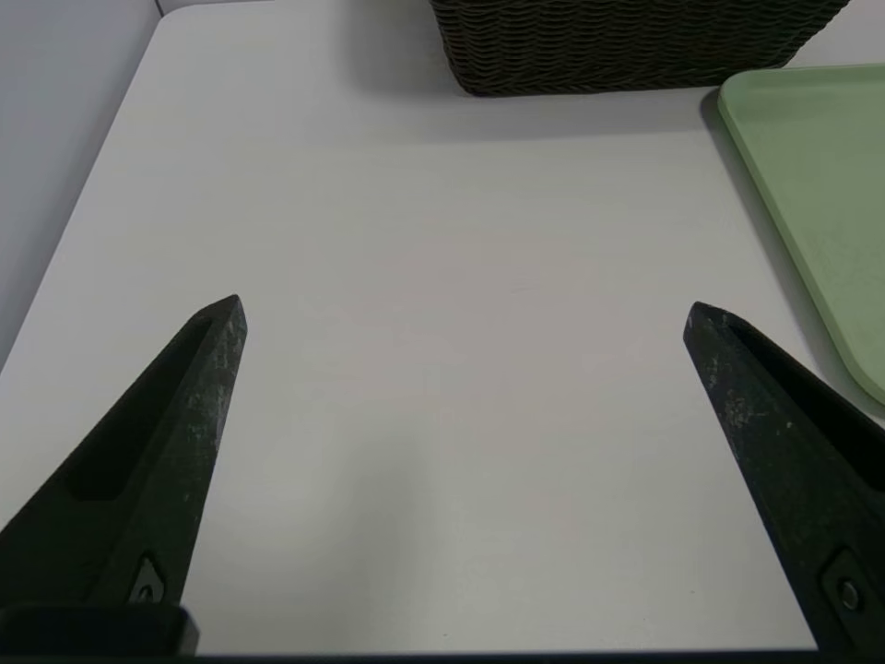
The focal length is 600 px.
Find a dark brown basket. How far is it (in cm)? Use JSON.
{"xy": [530, 47], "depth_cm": 38.1}
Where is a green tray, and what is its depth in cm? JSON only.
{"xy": [875, 144], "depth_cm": 37.2}
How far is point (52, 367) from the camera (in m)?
0.312
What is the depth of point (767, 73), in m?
0.401
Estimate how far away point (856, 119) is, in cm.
38.6
